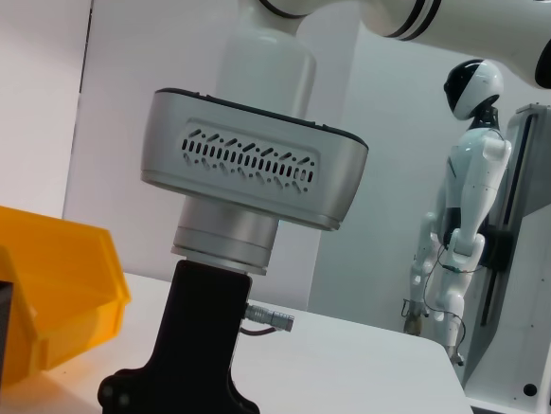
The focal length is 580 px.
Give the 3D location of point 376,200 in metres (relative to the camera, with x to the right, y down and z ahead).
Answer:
(0.476, -0.031, 2.733)

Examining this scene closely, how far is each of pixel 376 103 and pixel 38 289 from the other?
2332 mm

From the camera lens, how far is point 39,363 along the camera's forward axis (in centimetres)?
42.7

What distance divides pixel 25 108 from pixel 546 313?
1.765 m

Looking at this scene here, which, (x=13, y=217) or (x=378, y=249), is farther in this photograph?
(x=378, y=249)

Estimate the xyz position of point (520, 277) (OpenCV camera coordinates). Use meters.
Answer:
(0.816, 0.235, 1.945)

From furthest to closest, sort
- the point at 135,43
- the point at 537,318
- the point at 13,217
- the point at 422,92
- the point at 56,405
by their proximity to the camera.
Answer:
the point at 422,92, the point at 537,318, the point at 135,43, the point at 13,217, the point at 56,405

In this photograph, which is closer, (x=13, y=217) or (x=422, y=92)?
(x=13, y=217)

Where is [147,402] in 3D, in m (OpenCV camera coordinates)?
(-0.075, 0.114, 0.337)

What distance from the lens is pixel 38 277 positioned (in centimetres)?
55.3

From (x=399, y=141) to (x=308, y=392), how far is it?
89.75 inches

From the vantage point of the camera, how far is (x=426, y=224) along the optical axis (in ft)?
7.770

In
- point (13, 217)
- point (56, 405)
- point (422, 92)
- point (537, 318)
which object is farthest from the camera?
point (422, 92)

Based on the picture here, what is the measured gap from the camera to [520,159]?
2005 millimetres

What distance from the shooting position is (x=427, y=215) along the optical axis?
93.65 inches

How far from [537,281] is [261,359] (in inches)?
62.56

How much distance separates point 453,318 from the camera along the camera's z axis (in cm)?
182.2

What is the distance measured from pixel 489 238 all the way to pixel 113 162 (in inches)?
58.03

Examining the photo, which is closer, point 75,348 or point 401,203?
point 75,348

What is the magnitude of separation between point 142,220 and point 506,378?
1.559m

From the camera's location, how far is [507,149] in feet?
6.087

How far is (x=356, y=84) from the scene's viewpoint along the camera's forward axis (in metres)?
2.707

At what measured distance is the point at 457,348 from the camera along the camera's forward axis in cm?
186.6
